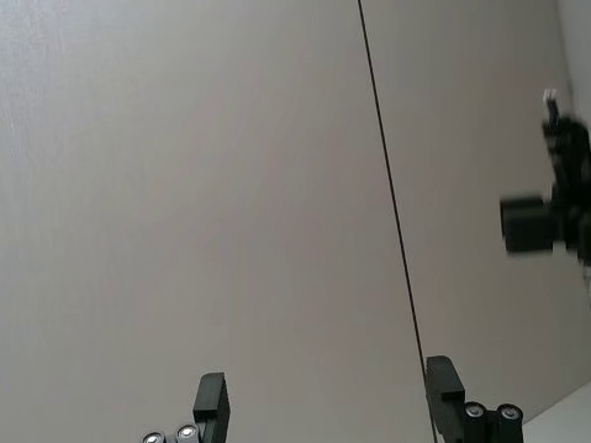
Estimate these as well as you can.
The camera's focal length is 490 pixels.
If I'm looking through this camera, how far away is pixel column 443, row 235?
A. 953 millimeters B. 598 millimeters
B.
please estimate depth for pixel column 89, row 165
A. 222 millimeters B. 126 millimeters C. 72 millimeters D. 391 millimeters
D.
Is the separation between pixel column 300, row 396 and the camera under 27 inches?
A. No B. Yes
B.
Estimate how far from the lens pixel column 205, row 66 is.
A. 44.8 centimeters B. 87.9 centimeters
A.
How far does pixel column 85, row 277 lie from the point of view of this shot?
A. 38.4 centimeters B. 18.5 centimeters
A.
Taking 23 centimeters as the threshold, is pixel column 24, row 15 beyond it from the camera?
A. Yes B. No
A.
